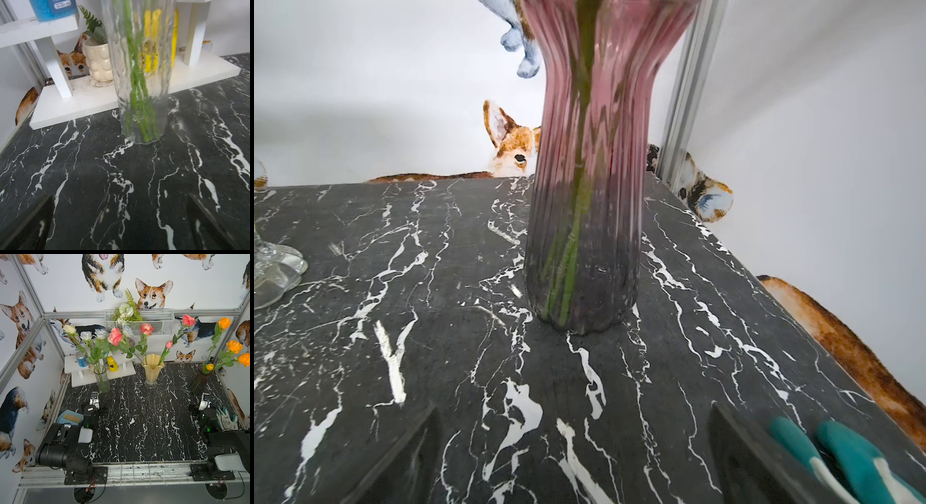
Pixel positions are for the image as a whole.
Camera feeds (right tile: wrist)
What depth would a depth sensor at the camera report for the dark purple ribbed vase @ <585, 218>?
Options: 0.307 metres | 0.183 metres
0.183 metres
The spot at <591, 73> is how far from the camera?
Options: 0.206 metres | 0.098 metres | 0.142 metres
0.142 metres
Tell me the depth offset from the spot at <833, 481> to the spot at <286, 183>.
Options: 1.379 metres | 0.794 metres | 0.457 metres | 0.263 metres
0.263 metres
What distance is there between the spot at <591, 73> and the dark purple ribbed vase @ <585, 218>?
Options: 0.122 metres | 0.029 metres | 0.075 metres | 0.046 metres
0.075 metres
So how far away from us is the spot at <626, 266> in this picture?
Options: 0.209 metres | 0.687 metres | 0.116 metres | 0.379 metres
0.209 metres
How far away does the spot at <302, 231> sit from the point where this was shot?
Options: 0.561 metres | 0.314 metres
0.314 metres
